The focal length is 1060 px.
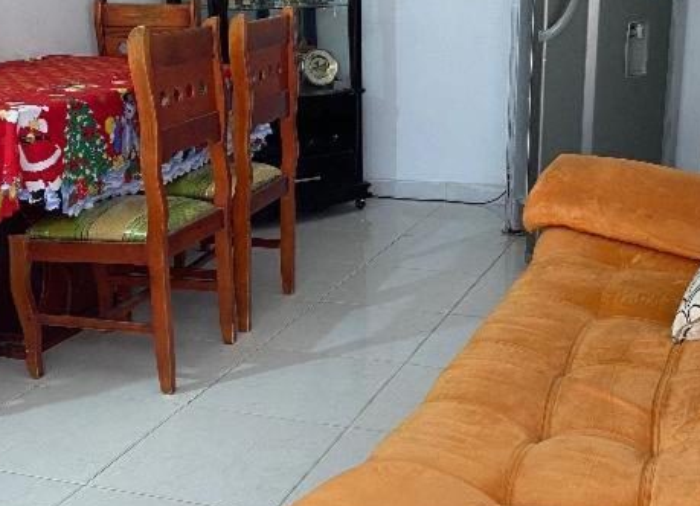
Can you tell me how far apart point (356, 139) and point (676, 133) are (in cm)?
140

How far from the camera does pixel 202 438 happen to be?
2.54m

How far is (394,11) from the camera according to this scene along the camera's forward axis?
15.8 feet

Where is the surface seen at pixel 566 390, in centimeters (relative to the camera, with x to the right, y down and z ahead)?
(38, 24, 185)

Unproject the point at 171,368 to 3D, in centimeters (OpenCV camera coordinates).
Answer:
(-46, 30, 279)

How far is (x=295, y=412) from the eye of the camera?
267cm

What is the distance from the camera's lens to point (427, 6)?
4.74m

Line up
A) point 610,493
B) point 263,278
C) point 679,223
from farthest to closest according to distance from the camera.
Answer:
point 263,278 → point 679,223 → point 610,493

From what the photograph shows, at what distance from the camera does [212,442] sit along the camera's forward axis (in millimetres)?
2518

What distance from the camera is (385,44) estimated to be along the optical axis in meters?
4.85

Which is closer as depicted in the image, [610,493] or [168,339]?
[610,493]

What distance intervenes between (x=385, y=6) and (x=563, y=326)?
9.76 feet

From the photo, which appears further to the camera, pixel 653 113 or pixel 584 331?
pixel 653 113

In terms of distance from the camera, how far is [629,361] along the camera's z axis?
1.99m

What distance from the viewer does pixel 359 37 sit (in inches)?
180

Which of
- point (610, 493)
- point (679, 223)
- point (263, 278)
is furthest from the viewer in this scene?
point (263, 278)

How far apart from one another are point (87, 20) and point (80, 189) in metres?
1.50

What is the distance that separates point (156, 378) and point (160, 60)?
869mm

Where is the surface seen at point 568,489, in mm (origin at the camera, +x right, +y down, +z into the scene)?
(313, 340, 1512)

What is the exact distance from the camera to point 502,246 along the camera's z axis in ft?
13.5

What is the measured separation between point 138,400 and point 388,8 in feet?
8.59

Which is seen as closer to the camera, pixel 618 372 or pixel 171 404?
pixel 618 372

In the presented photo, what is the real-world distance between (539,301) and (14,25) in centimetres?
228
